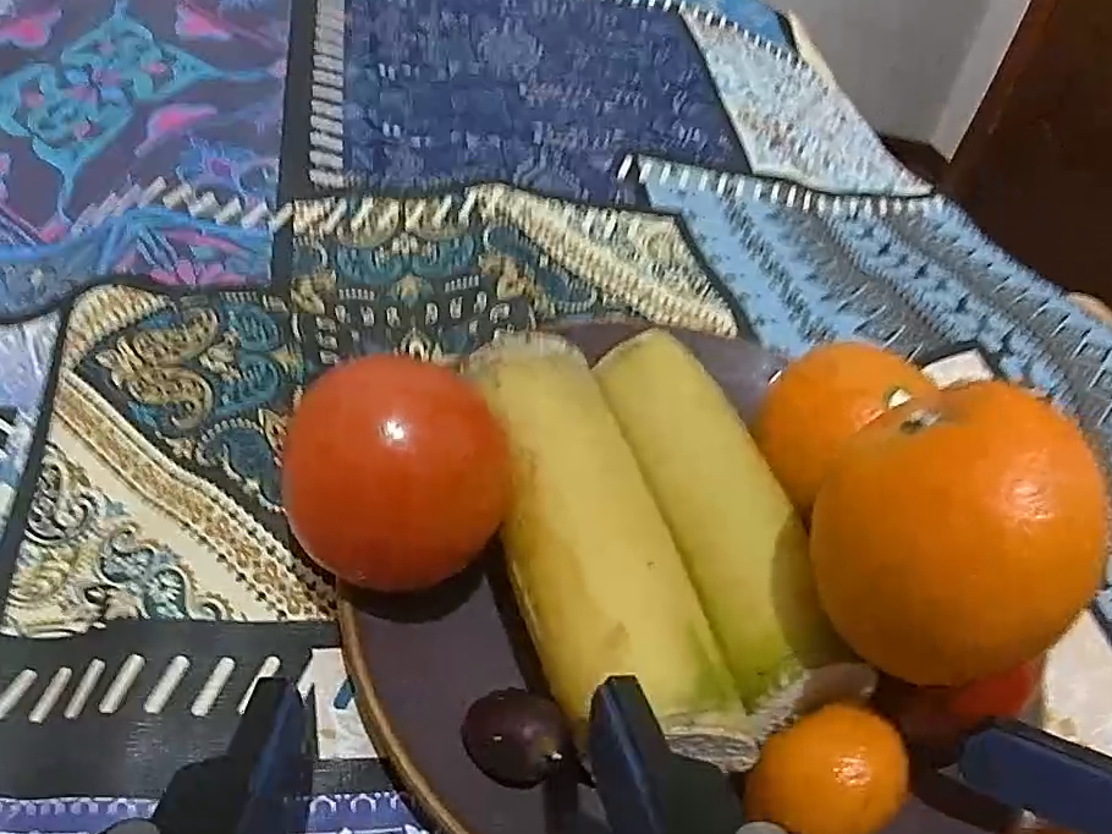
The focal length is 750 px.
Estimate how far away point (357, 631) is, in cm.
15.0
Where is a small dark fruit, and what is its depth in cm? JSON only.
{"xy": [510, 738], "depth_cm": 13.5}
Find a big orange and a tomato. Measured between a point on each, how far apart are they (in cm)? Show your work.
Big orange: at (958, 527), depth ≈ 10.0 cm
Tomato: at (394, 471), depth ≈ 13.8 cm
Gap across the image ≈ 9.2 cm
Depth gap = 13.8 - 10.0 = 3.8 cm
Straight-line distance = √(gap across the image² + depth gap²) = √(9.2² + 3.8²) = 10.0 cm
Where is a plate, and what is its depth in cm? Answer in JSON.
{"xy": [412, 673], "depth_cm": 14.8}
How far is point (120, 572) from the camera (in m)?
0.164
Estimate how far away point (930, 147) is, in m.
1.699
